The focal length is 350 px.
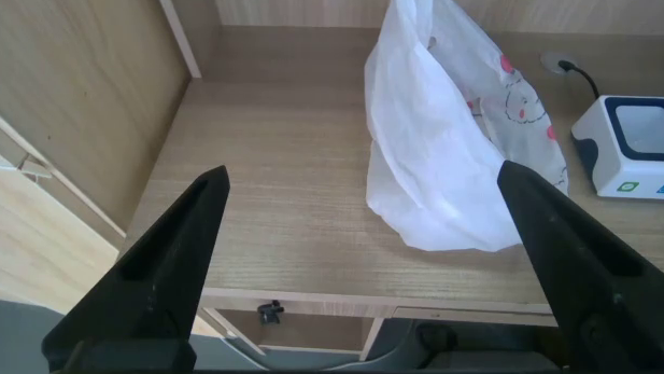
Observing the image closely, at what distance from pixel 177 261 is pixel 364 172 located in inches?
14.52

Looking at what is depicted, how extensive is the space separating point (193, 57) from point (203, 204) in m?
0.48

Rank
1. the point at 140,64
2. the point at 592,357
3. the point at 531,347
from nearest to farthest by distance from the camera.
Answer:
the point at 592,357, the point at 140,64, the point at 531,347

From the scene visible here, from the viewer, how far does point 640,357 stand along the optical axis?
0.220 feet

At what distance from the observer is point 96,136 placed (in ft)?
1.27

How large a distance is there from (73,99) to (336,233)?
30.4cm

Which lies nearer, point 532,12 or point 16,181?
point 16,181

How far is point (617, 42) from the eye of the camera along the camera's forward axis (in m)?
0.61

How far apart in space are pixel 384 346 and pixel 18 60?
97.1 cm

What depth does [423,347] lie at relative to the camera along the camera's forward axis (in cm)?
98.3

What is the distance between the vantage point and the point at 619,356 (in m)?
0.07

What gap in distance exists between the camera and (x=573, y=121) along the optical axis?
49.8 centimetres

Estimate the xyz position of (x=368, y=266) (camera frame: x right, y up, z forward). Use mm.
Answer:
(39, -85, 377)

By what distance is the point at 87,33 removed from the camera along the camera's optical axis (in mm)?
361

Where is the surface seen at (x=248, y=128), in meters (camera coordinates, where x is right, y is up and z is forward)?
(-0.115, 0.079, 0.486)

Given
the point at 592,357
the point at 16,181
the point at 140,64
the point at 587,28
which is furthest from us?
the point at 587,28

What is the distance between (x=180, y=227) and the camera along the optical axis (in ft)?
0.31

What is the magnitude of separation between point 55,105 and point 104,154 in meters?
0.08

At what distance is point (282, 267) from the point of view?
37.5 cm

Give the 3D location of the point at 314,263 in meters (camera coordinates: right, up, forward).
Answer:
(-0.019, -0.082, 0.378)

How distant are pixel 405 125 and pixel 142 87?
337mm

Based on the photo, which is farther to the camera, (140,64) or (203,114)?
(203,114)

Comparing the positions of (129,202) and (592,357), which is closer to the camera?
(592,357)
